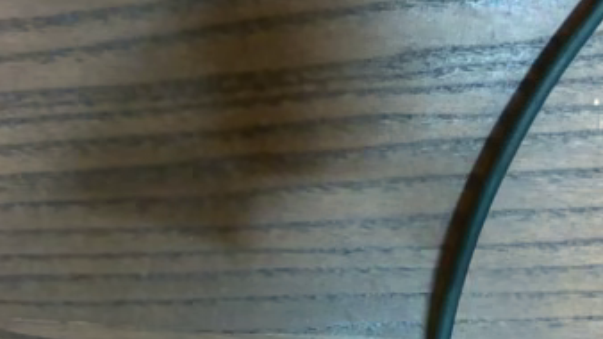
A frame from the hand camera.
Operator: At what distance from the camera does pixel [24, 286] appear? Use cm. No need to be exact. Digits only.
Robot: 13
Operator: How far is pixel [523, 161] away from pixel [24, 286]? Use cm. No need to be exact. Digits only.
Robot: 10
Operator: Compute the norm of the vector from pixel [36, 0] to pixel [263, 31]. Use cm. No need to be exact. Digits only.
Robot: 4
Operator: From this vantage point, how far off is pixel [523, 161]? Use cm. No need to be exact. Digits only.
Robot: 11
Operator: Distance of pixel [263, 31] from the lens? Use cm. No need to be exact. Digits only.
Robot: 11
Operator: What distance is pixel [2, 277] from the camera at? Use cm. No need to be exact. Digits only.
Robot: 13
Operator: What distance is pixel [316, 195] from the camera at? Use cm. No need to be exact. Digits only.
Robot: 12
